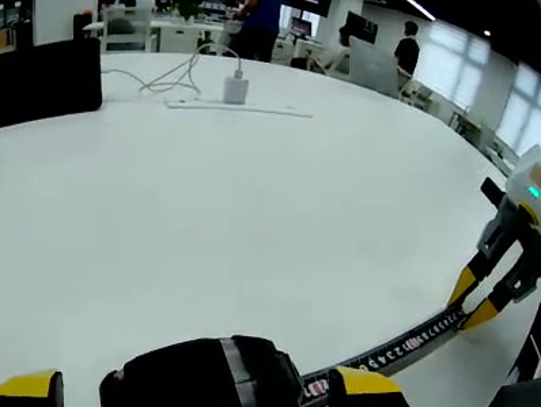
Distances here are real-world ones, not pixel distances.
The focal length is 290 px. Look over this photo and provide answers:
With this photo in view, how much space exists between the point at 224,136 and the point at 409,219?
28.2 cm

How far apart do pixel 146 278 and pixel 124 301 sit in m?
0.025

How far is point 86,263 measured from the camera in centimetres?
17.8

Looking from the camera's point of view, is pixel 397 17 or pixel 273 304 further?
pixel 397 17

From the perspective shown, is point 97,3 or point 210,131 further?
point 97,3

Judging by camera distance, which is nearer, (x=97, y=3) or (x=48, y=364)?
(x=48, y=364)

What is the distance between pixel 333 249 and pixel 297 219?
0.158ft

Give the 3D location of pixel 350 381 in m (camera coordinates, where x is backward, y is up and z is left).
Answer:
(-0.093, -0.066, -0.034)

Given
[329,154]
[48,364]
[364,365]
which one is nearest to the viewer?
[48,364]

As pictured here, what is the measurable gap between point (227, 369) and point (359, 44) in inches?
75.90

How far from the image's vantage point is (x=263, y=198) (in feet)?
0.996

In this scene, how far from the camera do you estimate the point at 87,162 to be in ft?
0.893

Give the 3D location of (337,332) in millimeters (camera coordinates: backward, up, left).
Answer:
(-198, -94, -54)

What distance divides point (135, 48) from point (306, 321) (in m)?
2.937

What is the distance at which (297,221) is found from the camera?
28.9cm

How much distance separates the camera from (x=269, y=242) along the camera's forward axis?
0.253 m

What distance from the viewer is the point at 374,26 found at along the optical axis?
3.327 metres

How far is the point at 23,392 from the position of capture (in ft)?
0.163

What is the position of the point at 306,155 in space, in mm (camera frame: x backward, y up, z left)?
(-420, 70, -54)

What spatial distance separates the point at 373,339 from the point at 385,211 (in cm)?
19.9

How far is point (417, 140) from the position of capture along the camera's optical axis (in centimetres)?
76.5

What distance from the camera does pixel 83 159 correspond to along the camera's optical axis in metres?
0.274

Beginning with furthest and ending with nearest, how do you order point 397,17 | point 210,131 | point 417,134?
point 397,17
point 417,134
point 210,131
